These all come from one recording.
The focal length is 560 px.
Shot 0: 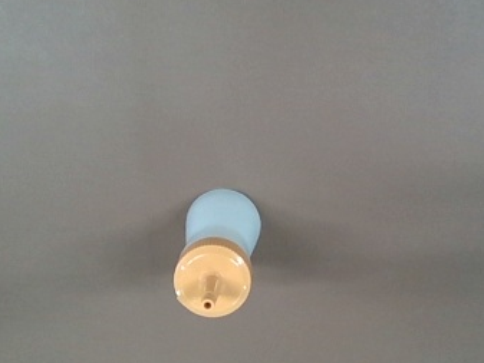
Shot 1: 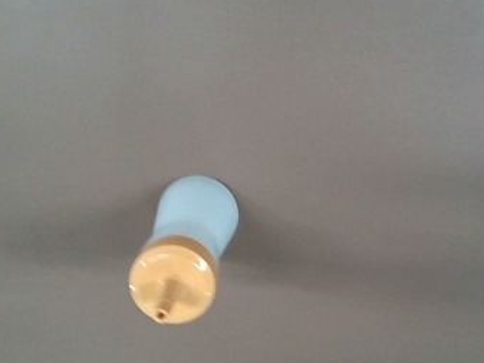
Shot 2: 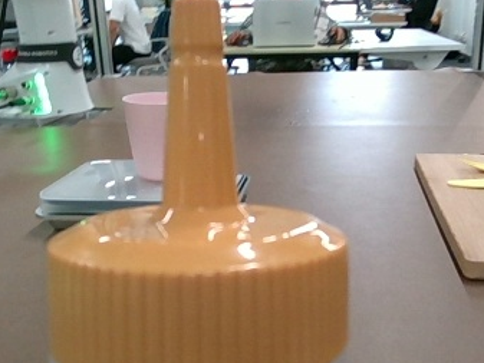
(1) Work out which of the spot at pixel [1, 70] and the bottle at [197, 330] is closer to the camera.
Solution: The bottle at [197, 330].
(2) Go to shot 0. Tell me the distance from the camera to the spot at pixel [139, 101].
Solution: 51.5 cm.
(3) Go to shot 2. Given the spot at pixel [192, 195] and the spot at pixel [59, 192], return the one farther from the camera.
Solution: The spot at pixel [59, 192].
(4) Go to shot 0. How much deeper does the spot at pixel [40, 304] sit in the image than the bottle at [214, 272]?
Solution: 17.5 cm.
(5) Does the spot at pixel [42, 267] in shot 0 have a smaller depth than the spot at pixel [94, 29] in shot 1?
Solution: No.
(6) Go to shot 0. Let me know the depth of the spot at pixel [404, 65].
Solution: 50.5 cm.
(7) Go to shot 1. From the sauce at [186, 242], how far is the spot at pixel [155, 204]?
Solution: 15.3 cm.
